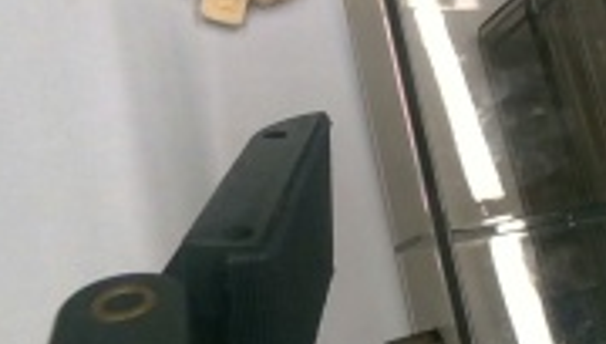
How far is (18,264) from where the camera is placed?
0.210 m

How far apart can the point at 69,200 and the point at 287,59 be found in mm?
79

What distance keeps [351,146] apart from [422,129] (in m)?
0.093

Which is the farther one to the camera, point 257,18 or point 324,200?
point 257,18

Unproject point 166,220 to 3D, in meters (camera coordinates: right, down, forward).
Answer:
(-0.038, 0.014, 0.221)

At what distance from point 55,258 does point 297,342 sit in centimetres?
14.7

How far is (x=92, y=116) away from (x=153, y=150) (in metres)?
0.019

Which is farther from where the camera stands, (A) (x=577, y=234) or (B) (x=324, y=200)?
(A) (x=577, y=234)

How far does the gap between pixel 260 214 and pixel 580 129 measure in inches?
6.55

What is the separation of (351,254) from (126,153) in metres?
0.073

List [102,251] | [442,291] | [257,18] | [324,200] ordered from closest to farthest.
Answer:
[324,200], [442,291], [102,251], [257,18]

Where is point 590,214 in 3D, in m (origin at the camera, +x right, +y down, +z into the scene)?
(0.088, 0.013, 0.215)

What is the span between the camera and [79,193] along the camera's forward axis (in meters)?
0.218

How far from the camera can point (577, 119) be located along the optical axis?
21.7 centimetres

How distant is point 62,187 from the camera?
217 millimetres

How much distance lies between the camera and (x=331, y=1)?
0.833 feet

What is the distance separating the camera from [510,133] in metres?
0.249

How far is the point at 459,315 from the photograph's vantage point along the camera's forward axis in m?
0.139

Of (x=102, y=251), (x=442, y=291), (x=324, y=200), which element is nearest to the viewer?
(x=324, y=200)

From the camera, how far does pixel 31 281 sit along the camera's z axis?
0.687ft

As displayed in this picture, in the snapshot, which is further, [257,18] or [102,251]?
[257,18]

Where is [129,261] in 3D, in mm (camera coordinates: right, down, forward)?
(-47, 24, 217)

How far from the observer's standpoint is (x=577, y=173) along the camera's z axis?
0.719ft
